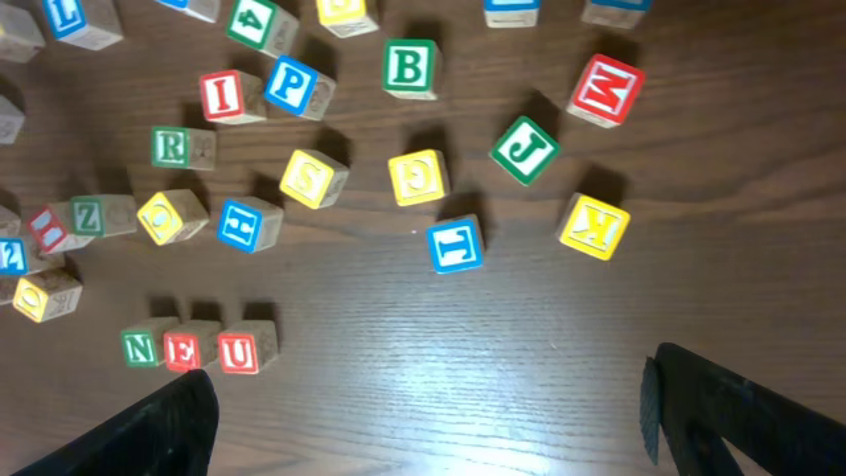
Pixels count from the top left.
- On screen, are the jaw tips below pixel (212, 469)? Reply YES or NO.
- NO.
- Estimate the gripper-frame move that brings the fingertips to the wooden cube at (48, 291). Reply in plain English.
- The hand-frame displacement from the fingertips to the wooden cube at (48, 291) is 30.5 cm to the left, 11.5 cm down and 22.3 cm forward.
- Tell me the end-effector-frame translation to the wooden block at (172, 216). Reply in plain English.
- Move the gripper 17.9 cm to the left, 4.3 cm down and 21.2 cm forward.
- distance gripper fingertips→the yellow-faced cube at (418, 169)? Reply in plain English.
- approx 18.4 cm
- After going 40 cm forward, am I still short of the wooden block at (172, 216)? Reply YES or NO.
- NO
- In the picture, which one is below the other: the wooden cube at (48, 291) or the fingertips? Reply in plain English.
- The fingertips appear below the wooden cube at (48, 291) in the picture.
